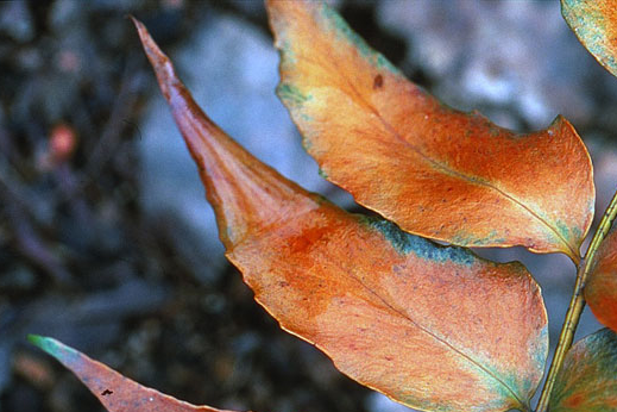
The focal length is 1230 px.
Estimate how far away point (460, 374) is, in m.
0.195
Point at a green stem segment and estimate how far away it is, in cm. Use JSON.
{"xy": [561, 351], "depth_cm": 19.6}
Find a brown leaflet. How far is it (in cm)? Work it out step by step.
Pixel: (370, 281)
Opposite edges: (142, 38), (530, 392)
Span in pixels = sqrt((530 - 142)^2 + (392 - 38)^2) = 525 px
Physical span: about 8.3 cm
Distance = focal length * physical span / span in pixels = 1230 * 8.3 / 525 = 19.4 cm
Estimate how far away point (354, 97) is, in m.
0.200
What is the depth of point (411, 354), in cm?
19.2
